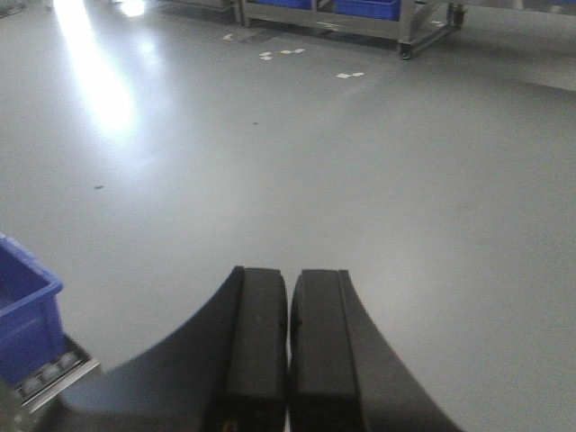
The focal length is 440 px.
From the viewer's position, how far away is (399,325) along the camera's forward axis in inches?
45.40

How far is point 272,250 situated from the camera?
1.419 metres

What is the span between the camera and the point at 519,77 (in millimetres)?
2284

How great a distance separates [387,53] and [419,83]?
47.6 centimetres

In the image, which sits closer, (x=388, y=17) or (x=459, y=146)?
(x=459, y=146)

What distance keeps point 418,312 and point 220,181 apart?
0.906m

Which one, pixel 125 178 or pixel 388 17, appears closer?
pixel 125 178

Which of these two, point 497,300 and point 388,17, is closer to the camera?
point 497,300

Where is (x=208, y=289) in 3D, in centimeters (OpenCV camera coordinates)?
(-19.6, 27.4, 131.2)

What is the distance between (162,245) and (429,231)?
0.867 metres

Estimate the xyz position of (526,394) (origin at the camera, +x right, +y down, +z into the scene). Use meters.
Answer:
(0.549, 0.435, 0.982)

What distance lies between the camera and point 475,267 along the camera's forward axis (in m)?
1.288

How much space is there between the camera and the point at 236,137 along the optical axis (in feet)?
6.680

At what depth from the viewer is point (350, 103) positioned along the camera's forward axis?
2219mm

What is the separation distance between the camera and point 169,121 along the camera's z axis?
7.245ft

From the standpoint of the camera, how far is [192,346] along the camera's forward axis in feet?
0.277

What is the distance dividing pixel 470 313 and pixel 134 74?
2.341 m
